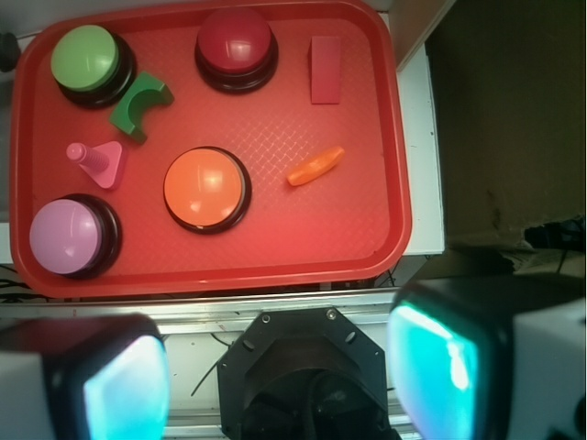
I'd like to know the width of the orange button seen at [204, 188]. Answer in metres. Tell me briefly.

The estimated width of the orange button seen at [204, 188] is 0.082 metres.

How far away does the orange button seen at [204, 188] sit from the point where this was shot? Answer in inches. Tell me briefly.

The distance from the camera to the orange button seen at [204, 188] is 11.1 inches.

